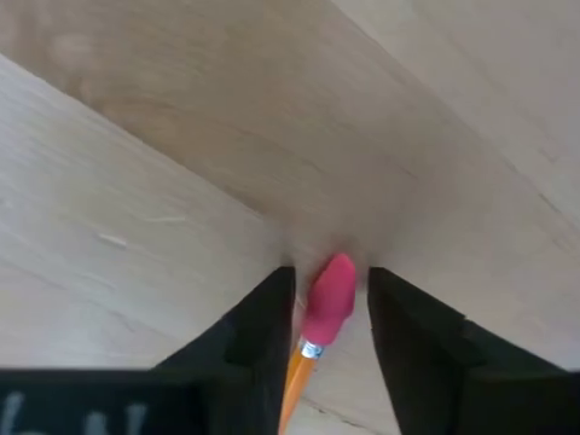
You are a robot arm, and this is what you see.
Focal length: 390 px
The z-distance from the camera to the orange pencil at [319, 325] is 10.5 cm.
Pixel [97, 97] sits 8.4 cm from the camera.
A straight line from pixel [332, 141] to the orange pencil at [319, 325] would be 4.9 cm long.
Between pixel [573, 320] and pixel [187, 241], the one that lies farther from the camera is pixel [573, 320].
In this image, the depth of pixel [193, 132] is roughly 8.9 cm.
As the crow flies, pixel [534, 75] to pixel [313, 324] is 8.3 cm.
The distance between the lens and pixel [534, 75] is 9.1 cm.
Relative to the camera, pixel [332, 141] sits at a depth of 9.3 cm.
